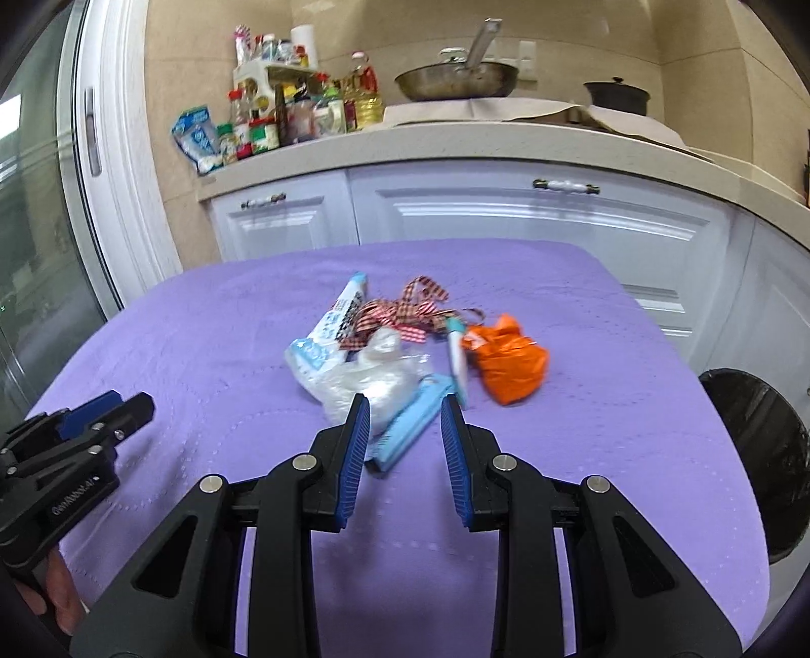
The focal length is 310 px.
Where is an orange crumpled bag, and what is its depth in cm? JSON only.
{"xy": [509, 365], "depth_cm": 17.3}
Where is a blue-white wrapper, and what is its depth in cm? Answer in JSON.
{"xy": [329, 329], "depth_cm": 23.3}
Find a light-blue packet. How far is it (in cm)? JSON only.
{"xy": [409, 425], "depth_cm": 16.3}
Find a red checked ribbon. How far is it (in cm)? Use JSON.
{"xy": [405, 308], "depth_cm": 24.4}
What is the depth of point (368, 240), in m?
0.607
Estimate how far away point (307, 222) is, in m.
0.601
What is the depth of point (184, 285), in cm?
43.6
